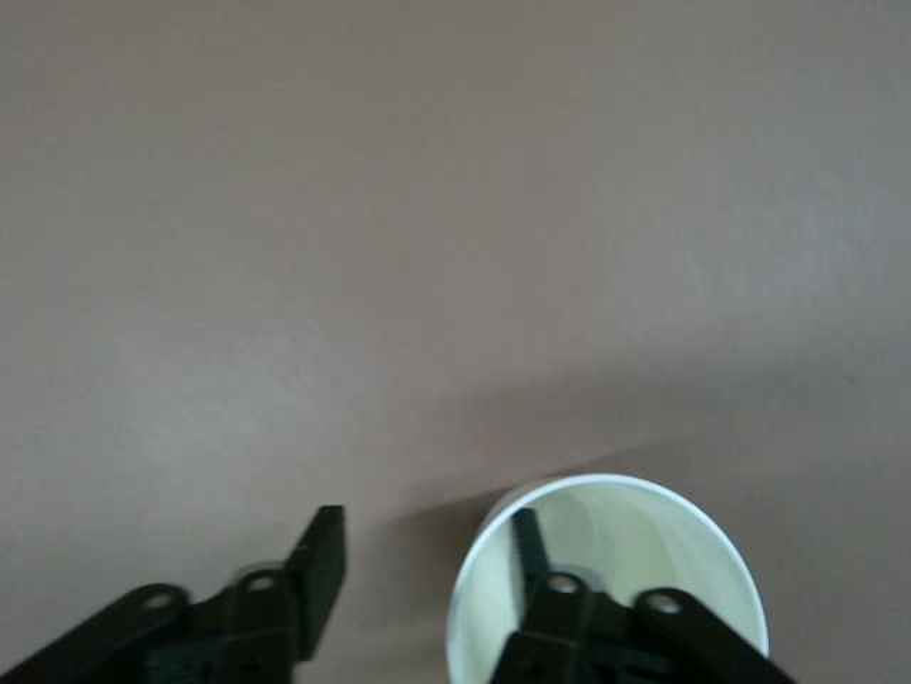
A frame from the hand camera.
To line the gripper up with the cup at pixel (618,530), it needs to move three inches to the right.
